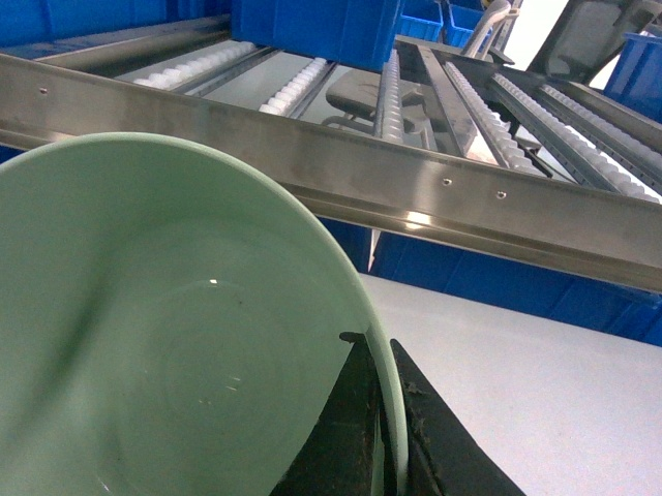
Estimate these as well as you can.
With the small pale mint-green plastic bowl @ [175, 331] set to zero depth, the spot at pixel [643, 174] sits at 60 cm.
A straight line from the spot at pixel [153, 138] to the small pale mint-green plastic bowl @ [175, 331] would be 7 cm long.
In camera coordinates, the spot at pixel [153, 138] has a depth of 7 cm.
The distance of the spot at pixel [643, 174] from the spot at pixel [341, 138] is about 62 cm.
